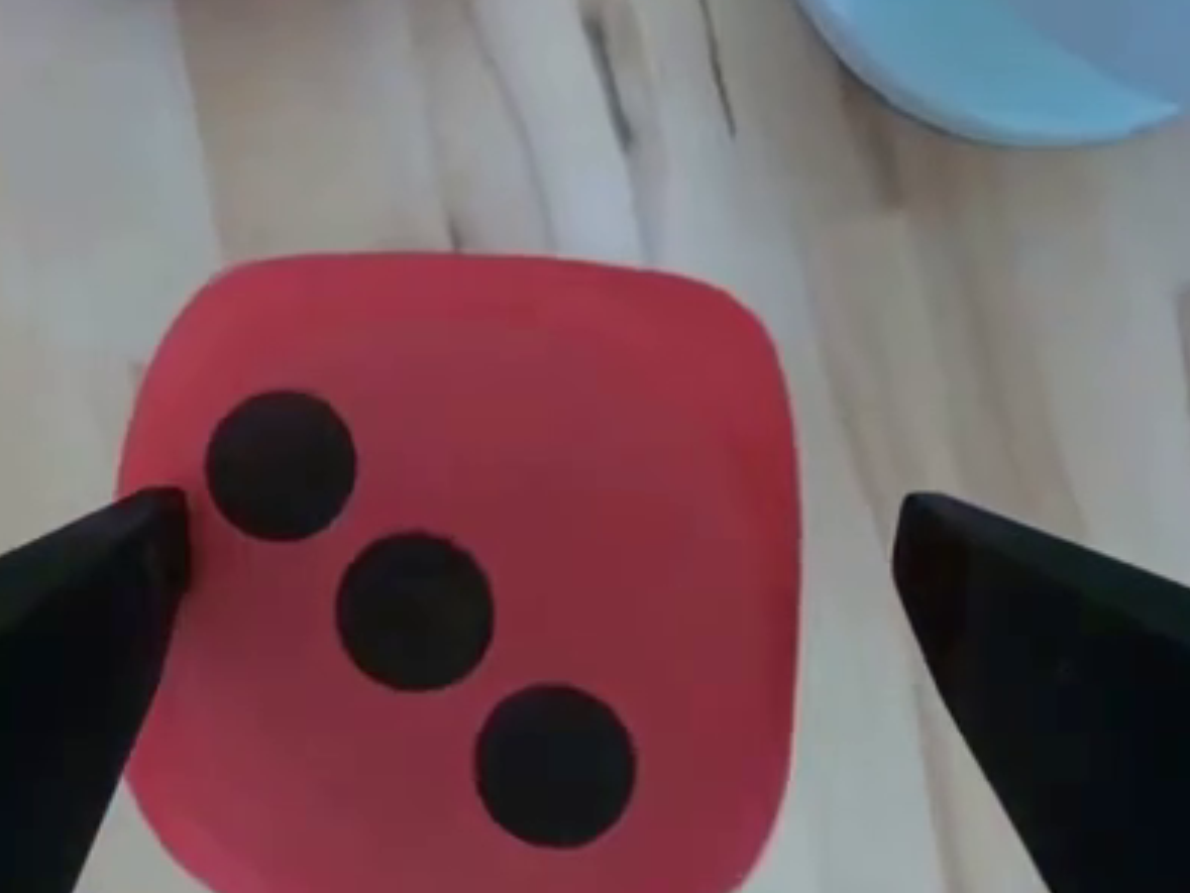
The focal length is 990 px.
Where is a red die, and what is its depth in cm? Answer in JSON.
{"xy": [467, 573], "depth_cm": 10.8}
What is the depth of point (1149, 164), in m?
0.192
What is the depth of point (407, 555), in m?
0.108
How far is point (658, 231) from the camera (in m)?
0.191
